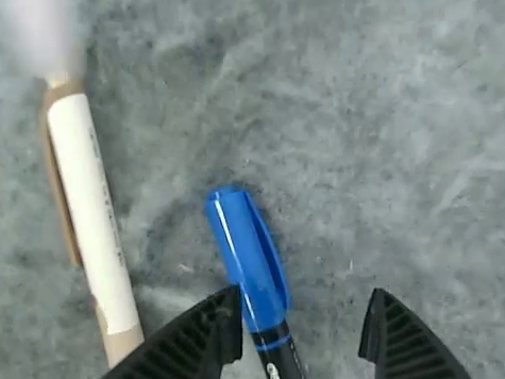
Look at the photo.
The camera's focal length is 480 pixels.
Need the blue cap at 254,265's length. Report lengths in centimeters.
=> close to 4.2 centimeters
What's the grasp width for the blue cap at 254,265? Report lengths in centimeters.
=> The blue cap at 254,265: about 1.5 centimeters.
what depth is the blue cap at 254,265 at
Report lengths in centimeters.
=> It's about 13.2 centimeters away.
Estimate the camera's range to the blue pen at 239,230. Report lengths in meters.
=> It's about 0.131 meters away.
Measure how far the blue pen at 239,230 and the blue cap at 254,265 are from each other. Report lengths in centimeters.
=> I'd say 1.1 centimeters.
